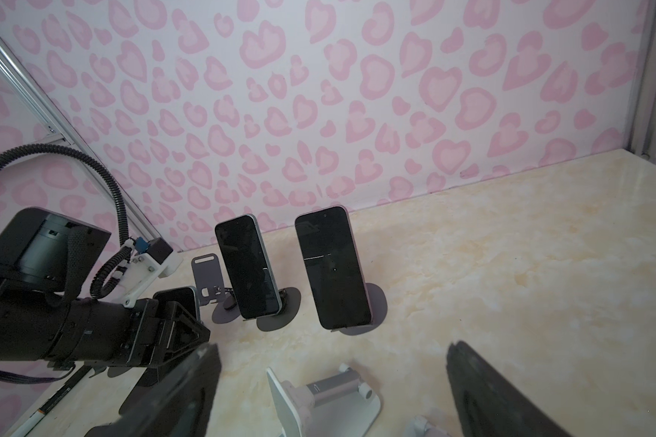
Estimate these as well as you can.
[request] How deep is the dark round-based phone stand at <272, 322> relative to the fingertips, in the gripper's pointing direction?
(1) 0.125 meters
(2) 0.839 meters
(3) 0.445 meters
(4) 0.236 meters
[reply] (4)
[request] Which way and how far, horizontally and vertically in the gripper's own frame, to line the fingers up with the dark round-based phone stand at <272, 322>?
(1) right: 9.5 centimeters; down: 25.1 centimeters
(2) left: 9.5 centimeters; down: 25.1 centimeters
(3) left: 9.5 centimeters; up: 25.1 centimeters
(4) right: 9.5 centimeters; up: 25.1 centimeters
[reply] (2)
